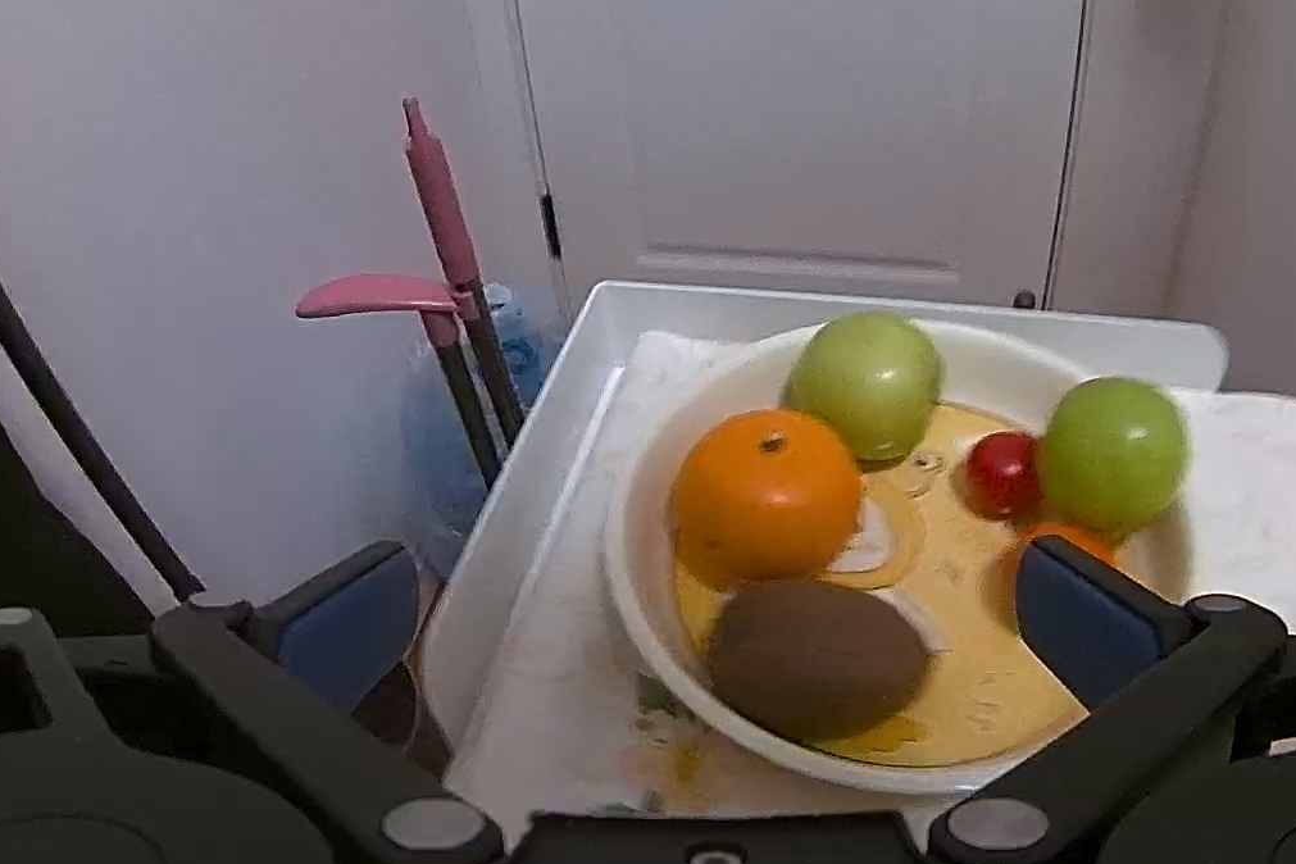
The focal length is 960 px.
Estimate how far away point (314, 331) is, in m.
0.990
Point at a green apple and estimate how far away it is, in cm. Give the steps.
Location: (868, 373)
Edges: (814, 337), (929, 423)
Apparent size = sqrt((929 - 814)^2 + (423 - 337)^2) = 144 px
Actual size: about 5.3 cm
Depth = focal length * actual size / apparent size = 960 * 5.3 / 144 = 35.3 cm
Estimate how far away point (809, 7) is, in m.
1.206
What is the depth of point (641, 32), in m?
1.269
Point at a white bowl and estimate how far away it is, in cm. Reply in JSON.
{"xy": [988, 373], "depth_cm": 37.7}
